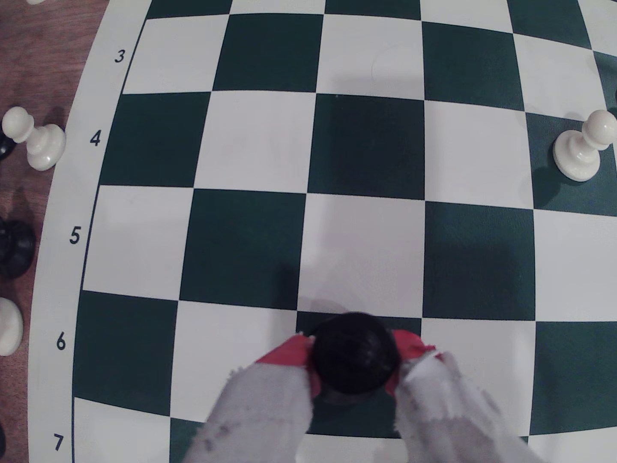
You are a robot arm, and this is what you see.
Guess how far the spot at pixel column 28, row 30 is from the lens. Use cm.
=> roughly 19.7 centimetres
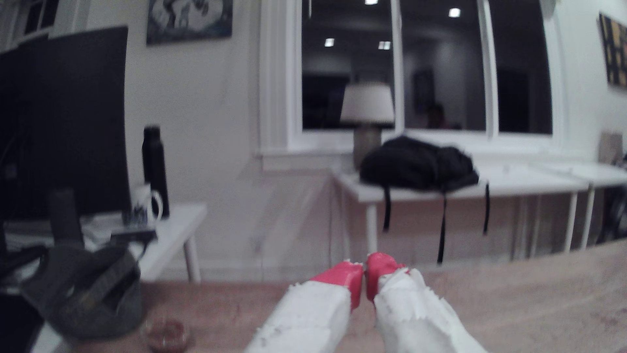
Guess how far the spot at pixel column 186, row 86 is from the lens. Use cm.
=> roughly 178.9 centimetres
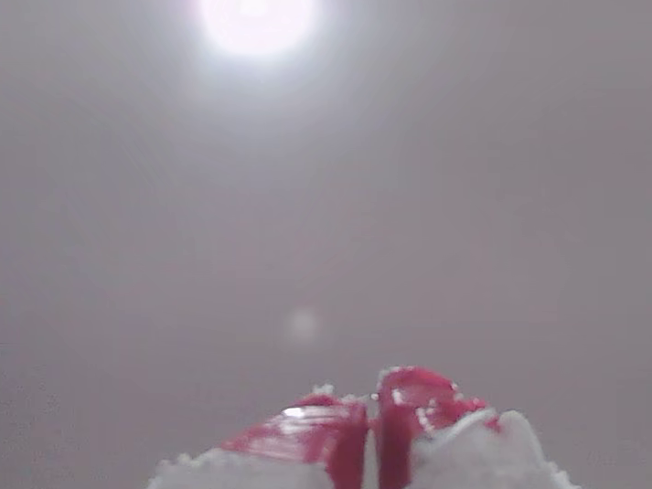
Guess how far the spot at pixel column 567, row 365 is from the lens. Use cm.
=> roughly 73.8 centimetres
